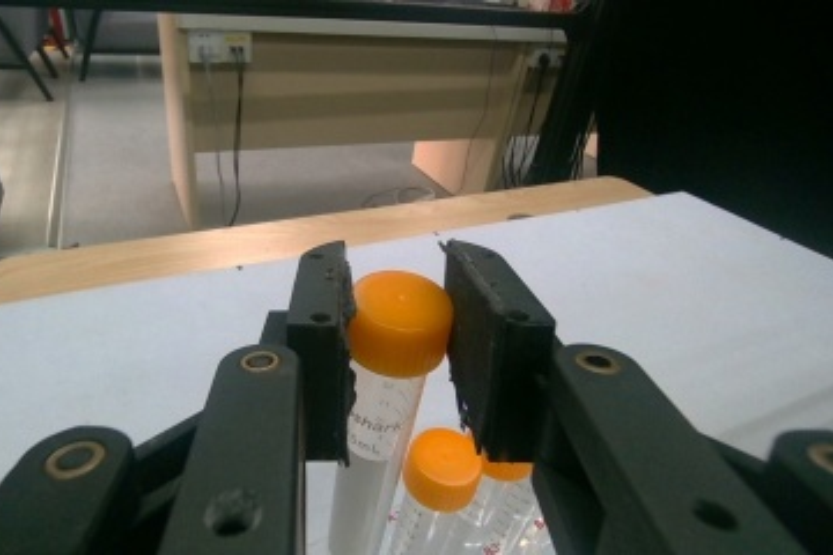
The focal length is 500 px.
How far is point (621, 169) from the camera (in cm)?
145.9
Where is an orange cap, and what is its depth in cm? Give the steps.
Position in the image: (440, 468)
Opposite edges: (431, 506), (454, 431)
Apparent size = √((454 − 431)² + (506 − 431)²) = 78 px
Actual size ≈ 2.2 cm
Distance from the camera = focal length × actual size / apparent size = 500 × 2.2 / 78 = 14.1 cm
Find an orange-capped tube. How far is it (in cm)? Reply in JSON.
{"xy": [403, 308], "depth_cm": 10.1}
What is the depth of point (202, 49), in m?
1.404
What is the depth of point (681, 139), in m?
1.260
